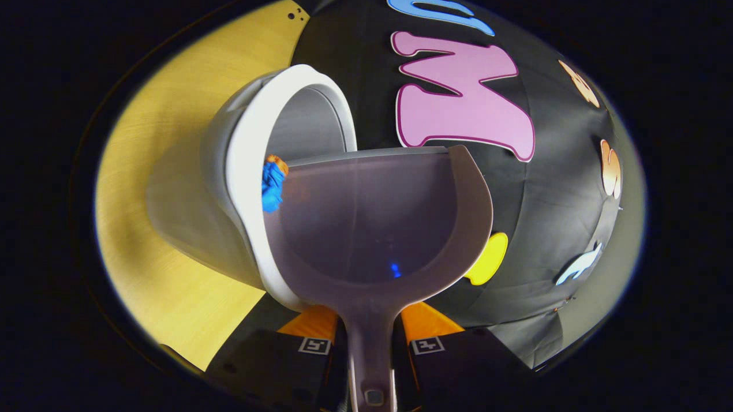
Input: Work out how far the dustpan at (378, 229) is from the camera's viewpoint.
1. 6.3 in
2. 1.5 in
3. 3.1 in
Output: 1.
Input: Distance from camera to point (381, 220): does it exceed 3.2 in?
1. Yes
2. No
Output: 1.
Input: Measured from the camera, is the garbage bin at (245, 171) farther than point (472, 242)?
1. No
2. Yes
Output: 1.
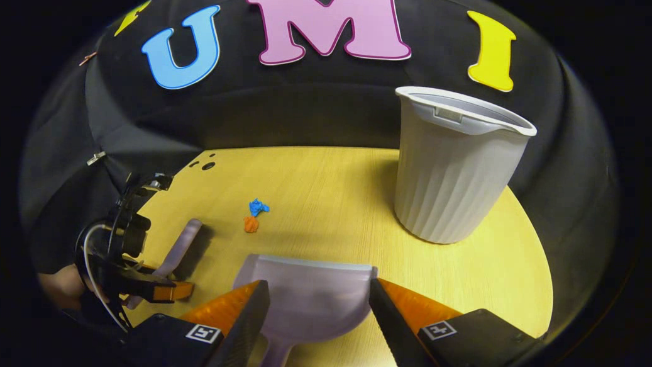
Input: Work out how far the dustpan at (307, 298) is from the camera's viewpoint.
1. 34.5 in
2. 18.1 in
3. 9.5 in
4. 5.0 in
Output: 3.
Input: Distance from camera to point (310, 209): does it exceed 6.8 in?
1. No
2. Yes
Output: 2.
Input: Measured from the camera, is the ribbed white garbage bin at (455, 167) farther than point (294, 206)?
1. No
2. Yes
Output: 1.
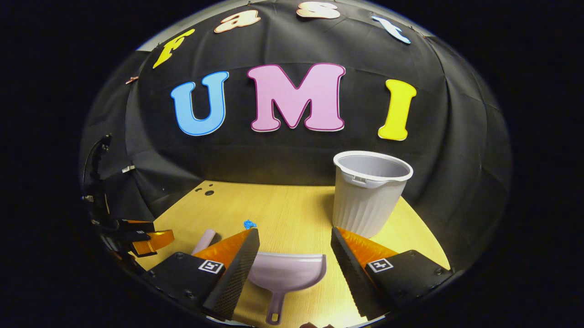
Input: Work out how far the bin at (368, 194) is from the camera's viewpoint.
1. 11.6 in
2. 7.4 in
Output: 1.
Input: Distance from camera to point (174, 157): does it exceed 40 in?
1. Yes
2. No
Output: 2.
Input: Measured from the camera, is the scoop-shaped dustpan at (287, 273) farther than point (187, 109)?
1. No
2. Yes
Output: 1.
